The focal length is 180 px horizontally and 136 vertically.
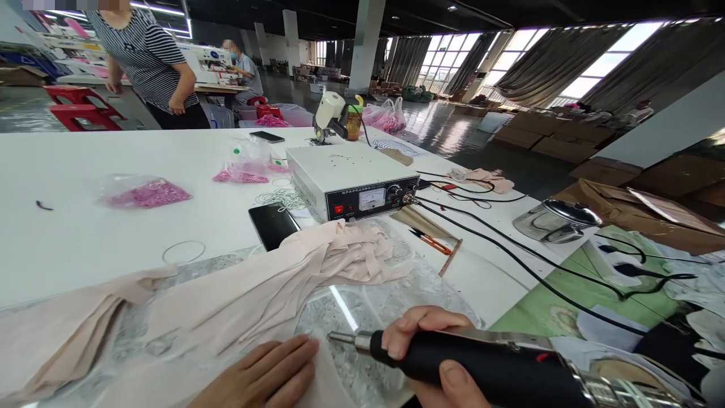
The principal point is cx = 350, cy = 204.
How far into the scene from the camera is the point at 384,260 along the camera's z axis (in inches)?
13.35

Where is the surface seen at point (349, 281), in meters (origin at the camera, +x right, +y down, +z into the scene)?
(-0.001, 0.166, 0.288)

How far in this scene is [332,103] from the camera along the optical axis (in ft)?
2.058

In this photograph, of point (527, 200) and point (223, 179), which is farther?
point (527, 200)

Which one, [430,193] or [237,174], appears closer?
[237,174]

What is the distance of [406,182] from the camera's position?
1.441ft

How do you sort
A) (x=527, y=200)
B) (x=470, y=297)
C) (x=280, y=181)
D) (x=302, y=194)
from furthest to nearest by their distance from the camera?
(x=527, y=200), (x=280, y=181), (x=302, y=194), (x=470, y=297)

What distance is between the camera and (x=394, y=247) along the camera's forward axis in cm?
36.8

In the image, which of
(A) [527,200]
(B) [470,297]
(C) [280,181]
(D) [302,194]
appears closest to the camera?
(B) [470,297]

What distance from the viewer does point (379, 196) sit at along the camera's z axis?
15.79 inches

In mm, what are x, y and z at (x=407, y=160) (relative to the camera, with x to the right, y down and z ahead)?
(260, -259, 792)

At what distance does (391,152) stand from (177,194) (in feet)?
2.599

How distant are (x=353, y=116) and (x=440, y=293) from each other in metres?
0.929

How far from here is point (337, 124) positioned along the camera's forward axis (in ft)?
2.202

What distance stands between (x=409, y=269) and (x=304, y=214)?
10.88 inches

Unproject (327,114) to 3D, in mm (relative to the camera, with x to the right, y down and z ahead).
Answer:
(-84, -448, 667)

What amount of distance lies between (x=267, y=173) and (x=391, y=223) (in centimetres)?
43.3

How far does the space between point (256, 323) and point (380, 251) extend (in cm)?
23.1

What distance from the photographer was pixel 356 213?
1.318 feet

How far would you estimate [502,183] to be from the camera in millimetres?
685

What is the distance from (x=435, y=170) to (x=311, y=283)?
711mm

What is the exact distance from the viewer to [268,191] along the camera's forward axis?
0.494m
